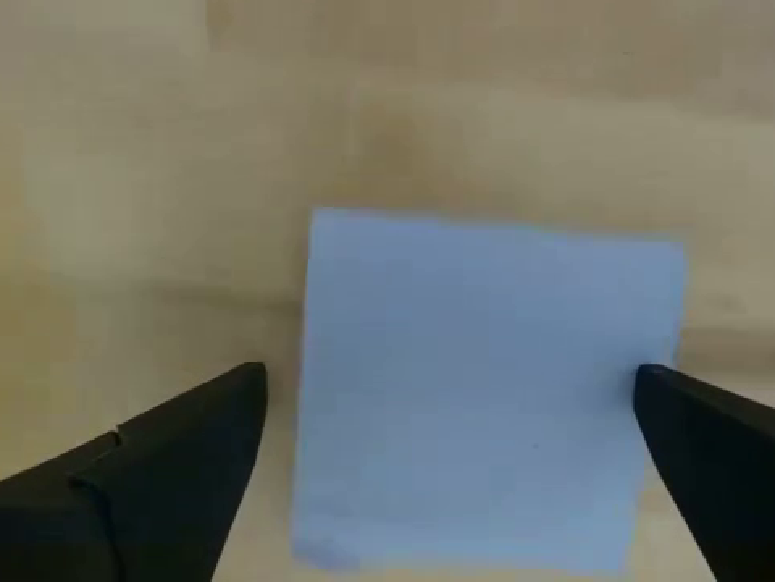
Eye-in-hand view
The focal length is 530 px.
How far do the arm's fingertips sit from the notepad located at (491, 393) in centimeters? Digits only.
0.8
